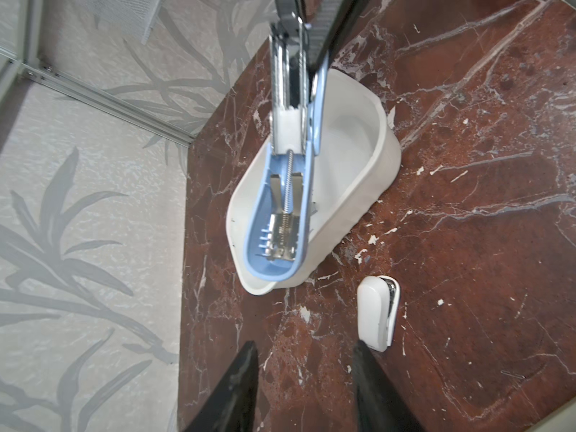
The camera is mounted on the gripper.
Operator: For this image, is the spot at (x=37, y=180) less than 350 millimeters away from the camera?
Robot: No
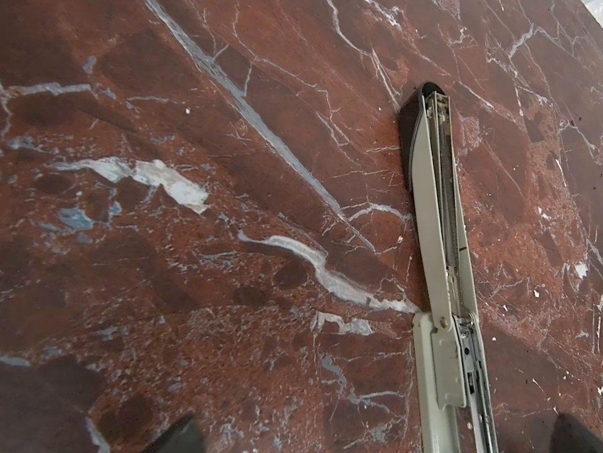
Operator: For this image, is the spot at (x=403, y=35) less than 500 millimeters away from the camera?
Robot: Yes
